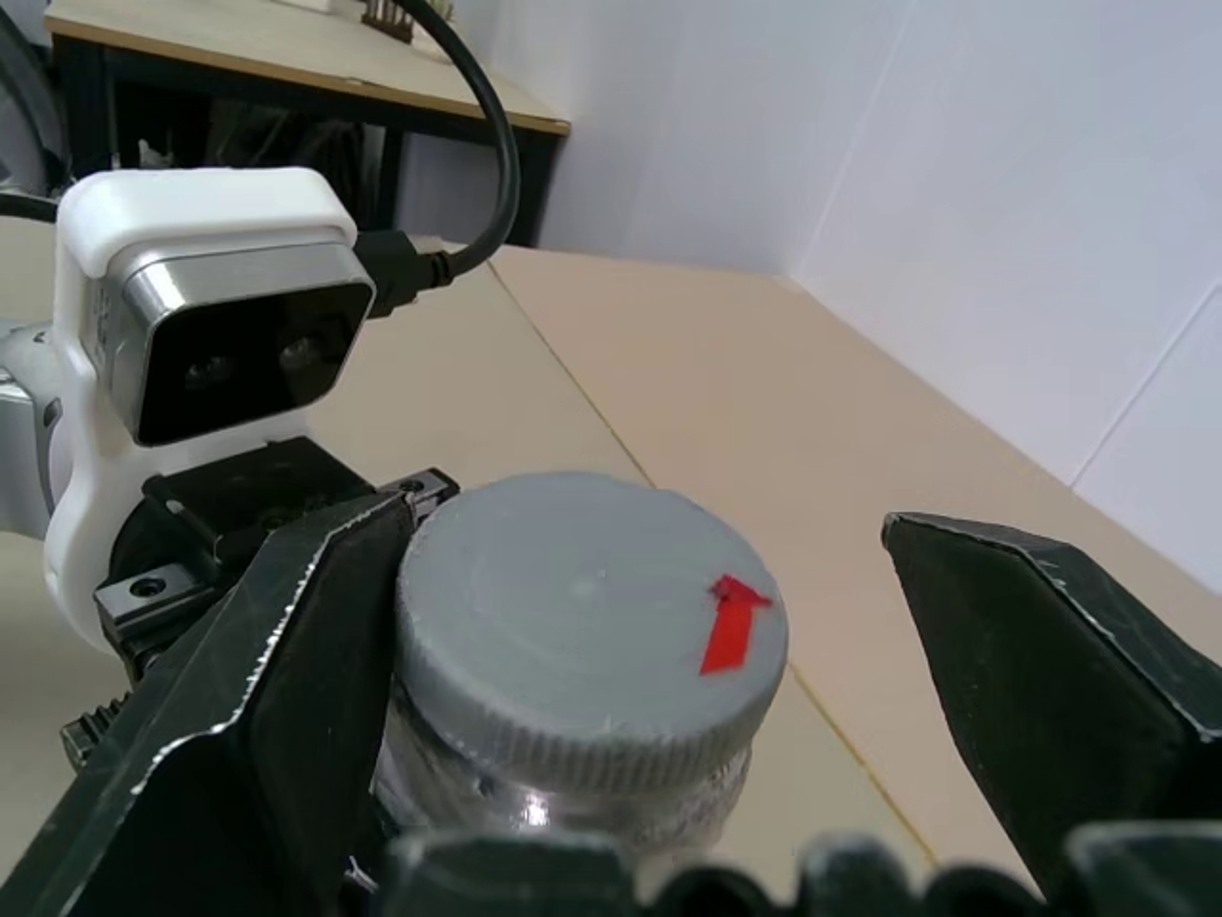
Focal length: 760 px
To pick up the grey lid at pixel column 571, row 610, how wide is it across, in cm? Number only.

4.2

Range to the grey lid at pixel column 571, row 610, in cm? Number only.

7.8

